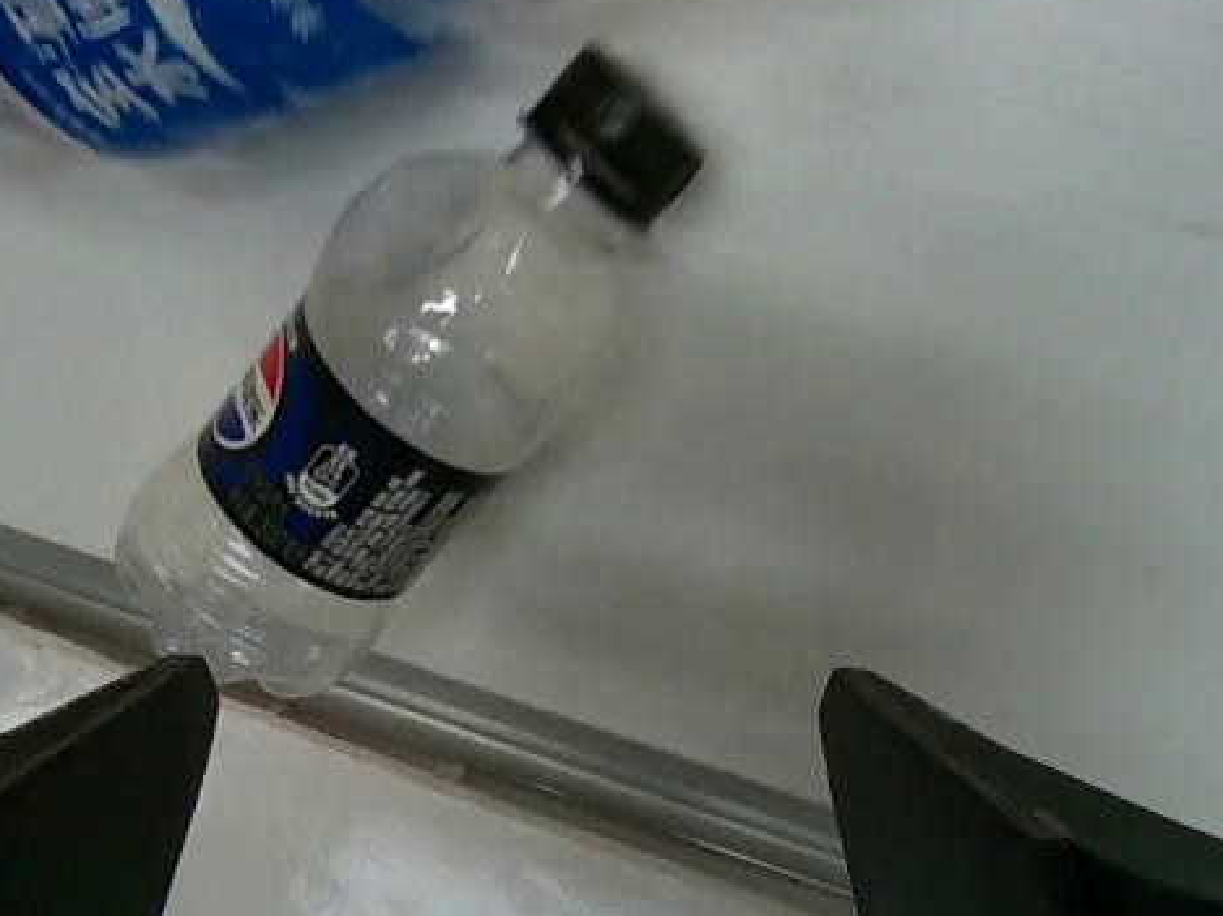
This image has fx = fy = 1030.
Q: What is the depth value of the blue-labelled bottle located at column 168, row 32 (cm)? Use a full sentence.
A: The depth of the blue-labelled bottle located at column 168, row 32 is 16.4 cm.
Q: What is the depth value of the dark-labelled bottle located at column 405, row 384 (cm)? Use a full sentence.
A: The depth of the dark-labelled bottle located at column 405, row 384 is 19.1 cm.
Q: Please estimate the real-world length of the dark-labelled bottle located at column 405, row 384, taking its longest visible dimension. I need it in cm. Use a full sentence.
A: Physically, the dark-labelled bottle located at column 405, row 384 is about 14.8 cm in length.
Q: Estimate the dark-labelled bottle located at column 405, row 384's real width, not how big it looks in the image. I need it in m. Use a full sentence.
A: The dark-labelled bottle located at column 405, row 384 is approximately 0.054 m in width.
